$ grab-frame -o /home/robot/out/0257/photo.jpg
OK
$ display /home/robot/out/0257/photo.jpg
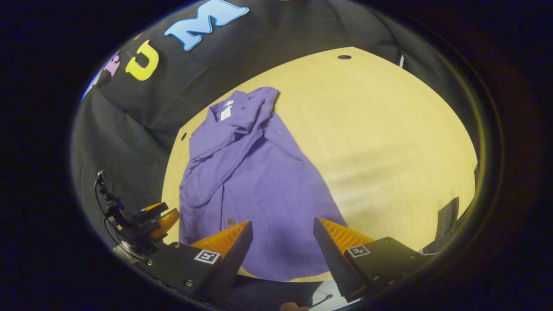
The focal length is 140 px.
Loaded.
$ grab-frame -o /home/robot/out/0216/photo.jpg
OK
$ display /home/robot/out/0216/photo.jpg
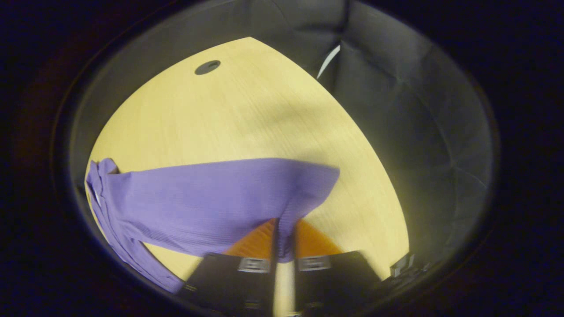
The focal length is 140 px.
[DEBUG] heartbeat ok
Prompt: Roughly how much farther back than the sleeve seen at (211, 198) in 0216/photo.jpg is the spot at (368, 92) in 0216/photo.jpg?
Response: About 216 mm further away.

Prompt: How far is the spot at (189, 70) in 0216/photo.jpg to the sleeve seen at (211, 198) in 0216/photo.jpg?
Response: It comes to 310 mm.

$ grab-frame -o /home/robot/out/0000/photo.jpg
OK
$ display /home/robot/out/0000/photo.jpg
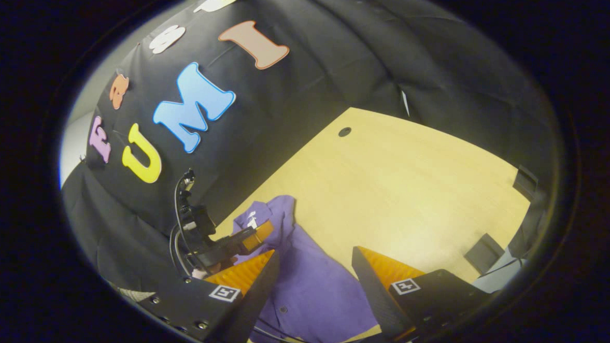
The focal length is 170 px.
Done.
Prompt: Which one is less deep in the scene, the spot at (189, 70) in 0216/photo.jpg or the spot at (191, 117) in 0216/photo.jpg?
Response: The spot at (191, 117) in 0216/photo.jpg is the nearer one.

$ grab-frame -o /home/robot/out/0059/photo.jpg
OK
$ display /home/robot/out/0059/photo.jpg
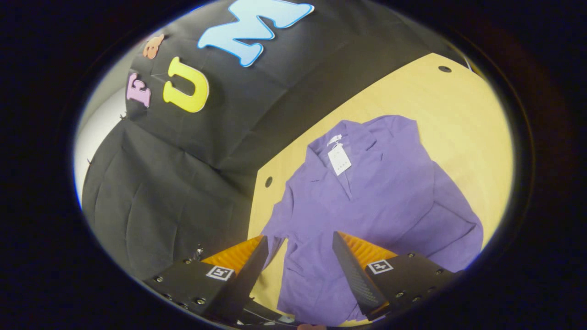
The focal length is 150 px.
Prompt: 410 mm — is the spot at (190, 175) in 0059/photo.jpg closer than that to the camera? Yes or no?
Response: no

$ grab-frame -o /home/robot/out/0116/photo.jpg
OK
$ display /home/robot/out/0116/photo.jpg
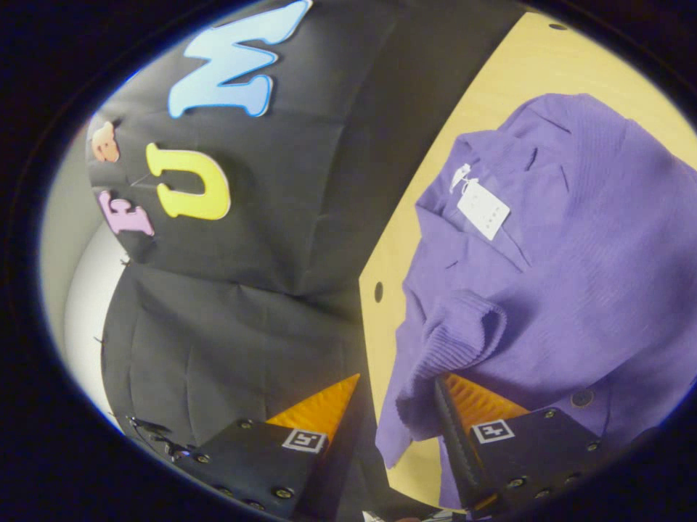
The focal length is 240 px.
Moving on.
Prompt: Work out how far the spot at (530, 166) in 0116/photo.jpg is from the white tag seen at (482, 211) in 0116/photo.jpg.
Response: My estimate is 89 mm.

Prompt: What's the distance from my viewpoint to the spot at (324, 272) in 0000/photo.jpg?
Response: 267 mm, roughly.

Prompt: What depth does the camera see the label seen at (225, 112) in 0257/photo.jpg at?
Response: Close to 470 mm.

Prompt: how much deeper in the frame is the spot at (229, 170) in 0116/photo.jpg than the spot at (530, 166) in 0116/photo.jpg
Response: Roughly 324 mm farther from the camera.

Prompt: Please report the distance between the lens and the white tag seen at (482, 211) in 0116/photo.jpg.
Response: The depth is 241 mm.

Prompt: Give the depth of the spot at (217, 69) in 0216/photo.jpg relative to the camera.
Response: The depth is 190 mm.

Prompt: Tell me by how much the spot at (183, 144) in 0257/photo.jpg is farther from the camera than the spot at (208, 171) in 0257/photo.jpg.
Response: by 259 mm

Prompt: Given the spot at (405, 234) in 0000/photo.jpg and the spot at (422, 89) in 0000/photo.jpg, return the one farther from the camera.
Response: Farther: the spot at (422, 89) in 0000/photo.jpg

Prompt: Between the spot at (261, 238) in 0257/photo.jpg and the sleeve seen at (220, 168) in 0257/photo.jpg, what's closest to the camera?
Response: Pretty sure it's the spot at (261, 238) in 0257/photo.jpg.

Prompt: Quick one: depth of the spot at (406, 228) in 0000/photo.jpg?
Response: 244 mm.

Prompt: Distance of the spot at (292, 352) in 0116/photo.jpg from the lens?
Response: 855 mm from the camera.

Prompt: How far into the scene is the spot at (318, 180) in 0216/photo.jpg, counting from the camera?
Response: That's 140 mm.

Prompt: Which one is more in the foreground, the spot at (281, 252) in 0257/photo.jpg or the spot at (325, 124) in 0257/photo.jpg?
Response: the spot at (281, 252) in 0257/photo.jpg

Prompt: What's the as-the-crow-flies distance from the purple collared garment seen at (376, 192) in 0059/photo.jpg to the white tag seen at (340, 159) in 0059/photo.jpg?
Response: Roughly 153 mm in a straight line.

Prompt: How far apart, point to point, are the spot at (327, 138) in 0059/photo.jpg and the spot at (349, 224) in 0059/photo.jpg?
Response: Estimated: 296 mm.

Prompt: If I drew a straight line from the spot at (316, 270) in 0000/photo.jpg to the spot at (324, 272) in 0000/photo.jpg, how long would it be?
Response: I get 22 mm.

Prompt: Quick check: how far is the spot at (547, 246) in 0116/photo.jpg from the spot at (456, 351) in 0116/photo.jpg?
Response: Best guess: 131 mm.

